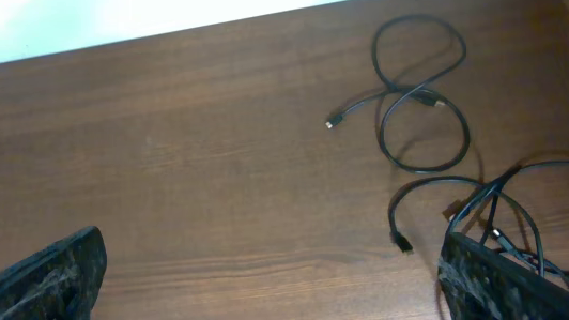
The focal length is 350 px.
State the lateral offset of the small plug at column 400, row 240 with respect to the gripper tips.
[A] 6.7 inches left
[B] 6.7 inches right
=> [B] 6.7 inches right
How far ahead, along the approach direction, is the small plug at column 400, row 240 from the gripper fingers?
[A] 22.4 inches
[B] 11.8 inches
[C] 6.2 inches
[D] 3.3 inches
=> [B] 11.8 inches
